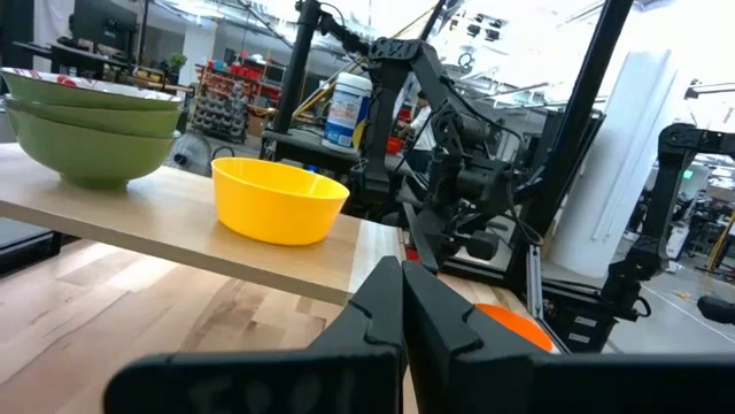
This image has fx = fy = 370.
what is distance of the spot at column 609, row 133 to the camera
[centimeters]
320.1 cm
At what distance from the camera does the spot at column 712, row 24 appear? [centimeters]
293.7 cm
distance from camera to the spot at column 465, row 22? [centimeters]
412.1 cm
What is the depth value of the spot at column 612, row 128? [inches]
125.2 in
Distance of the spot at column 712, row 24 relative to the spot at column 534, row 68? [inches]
58.4 in
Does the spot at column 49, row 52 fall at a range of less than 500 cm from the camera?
yes
